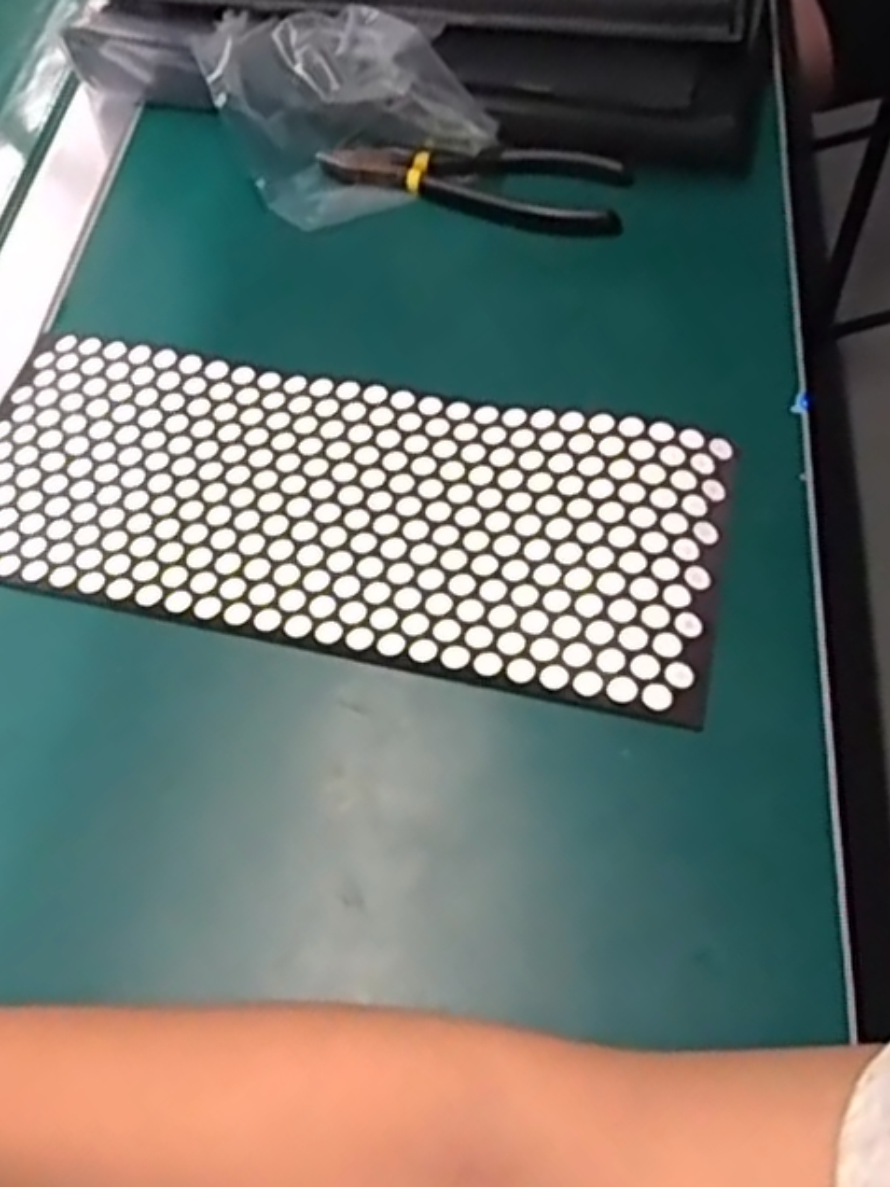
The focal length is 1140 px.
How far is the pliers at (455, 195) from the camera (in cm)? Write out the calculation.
Opposite edges: (317, 156), (629, 183)
Real size parallel to the image plane ≈ 15.6 cm
Size in the image = √((629 - 317)² + (183 - 156)²) = 313 px
Depth = focal length · real size / size in the image = 1140 · 15.6 / 313 = 56.8 cm
